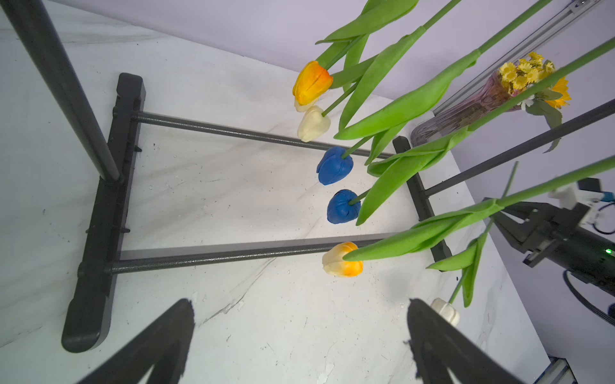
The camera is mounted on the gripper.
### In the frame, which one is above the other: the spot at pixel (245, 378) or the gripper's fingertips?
the gripper's fingertips

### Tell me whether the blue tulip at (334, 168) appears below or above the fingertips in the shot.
above

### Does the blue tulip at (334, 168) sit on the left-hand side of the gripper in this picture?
no

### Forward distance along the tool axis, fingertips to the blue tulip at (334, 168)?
16 centimetres

